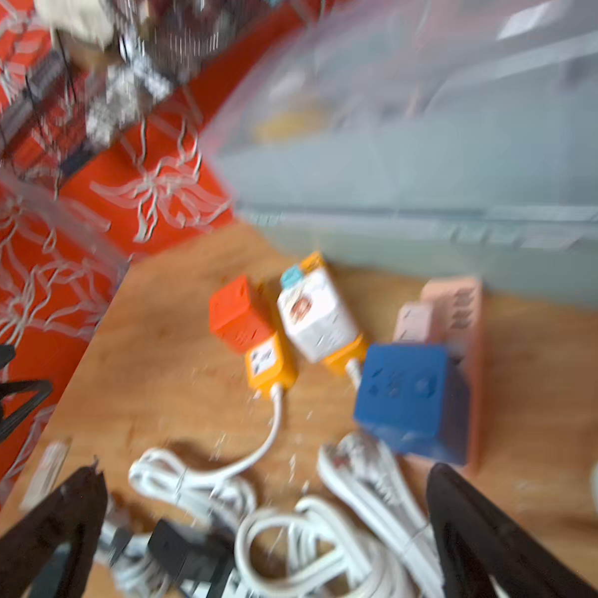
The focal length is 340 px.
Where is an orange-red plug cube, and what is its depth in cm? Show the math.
Pixel: (240, 322)
Endpoints: (220, 289), (257, 345)
Span in the image = sqrt((257 - 220)**2 + (345 - 289)**2) = 67 px
Real span ~ 8.4 cm
Depth = focal length * real span / span in the image = 340 * 8.4 / 67 = 42.6 cm
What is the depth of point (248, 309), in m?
0.398
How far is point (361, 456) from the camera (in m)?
0.281
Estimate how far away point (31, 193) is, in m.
0.832
